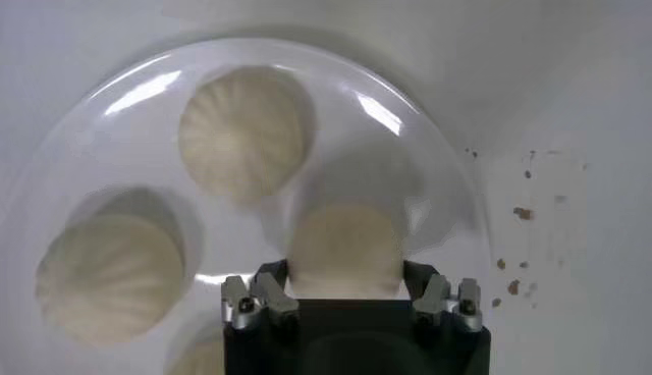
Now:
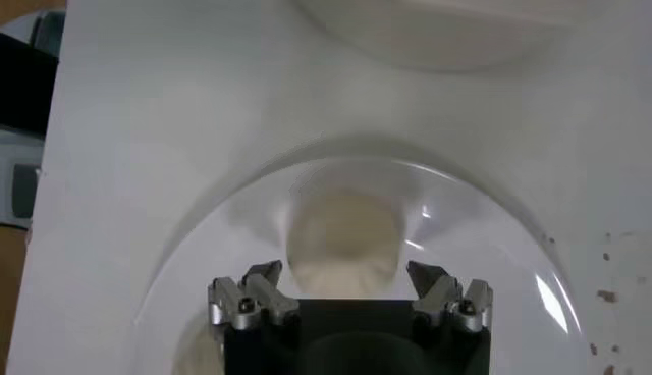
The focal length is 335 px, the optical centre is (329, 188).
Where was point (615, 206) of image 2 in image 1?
[544, 122]
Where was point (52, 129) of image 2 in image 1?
out of view
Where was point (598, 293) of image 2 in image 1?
[515, 211]
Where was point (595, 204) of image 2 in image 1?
[524, 119]
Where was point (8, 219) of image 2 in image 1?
out of view
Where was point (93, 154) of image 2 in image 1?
out of view
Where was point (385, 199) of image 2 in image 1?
[294, 94]
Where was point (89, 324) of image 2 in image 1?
out of view
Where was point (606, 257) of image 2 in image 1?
[528, 174]
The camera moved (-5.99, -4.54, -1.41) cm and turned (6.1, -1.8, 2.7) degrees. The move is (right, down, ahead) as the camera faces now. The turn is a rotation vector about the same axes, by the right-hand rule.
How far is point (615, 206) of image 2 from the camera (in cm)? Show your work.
Same point in image 1: (544, 122)
Lens distortion: small
Corrected for the turn = (544, 122) rotated by (-6.1, 1.8, -2.7) degrees = (553, 147)
Shift in x = 553 − 615 = -62 px
Pixels from centre = 553 − 329 = 224 px
Depth = (focal length × move right − pixels from centre × move ahead) ÷ shift = (335 × (-5.99) − 224 × (-1.41)) ÷ (-62) = (-2006.65 − (-315.84)) ÷ (-62) = -1690.81 ÷ (-62) = 27.3 cm
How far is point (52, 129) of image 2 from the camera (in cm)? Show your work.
Same point in image 1: out of view, so can't triangulate
Depth ≈ 26.0 cm
